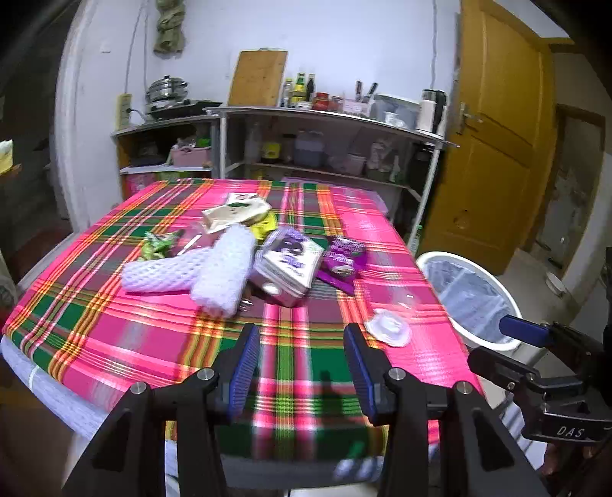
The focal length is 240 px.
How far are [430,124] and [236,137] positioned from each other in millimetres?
1008

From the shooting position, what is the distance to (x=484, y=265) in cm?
129.0

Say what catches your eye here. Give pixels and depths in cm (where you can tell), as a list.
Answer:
- purple wrapper (342, 260): 26.2 cm
- pink plaid tablecloth (161, 337): 17.8 cm
- green wrapper (159, 243): 23.4 cm
- yellow door (493, 134)
- purple-and-white carton (287, 264): 21.4 cm
- beige packet (233, 212): 30.7 cm

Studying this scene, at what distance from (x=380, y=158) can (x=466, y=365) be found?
49.24 inches

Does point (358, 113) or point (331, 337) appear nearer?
point (331, 337)

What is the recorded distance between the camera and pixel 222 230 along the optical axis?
0.280m

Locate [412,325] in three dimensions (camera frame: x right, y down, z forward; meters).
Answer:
(0.115, 0.061, 0.225)

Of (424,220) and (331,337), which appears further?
(424,220)

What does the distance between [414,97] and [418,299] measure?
1483 mm

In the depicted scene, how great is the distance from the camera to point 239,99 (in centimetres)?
112.3

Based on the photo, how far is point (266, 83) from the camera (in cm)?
107.8

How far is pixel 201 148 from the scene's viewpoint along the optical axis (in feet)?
3.141

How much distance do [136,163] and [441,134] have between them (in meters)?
1.672

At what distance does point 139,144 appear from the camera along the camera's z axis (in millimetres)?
1029

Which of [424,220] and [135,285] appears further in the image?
[424,220]

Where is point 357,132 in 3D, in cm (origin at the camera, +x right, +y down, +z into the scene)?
(33.6, -84.8, 127.2)

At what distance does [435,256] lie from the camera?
40.9 cm

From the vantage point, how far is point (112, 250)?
0.272 m
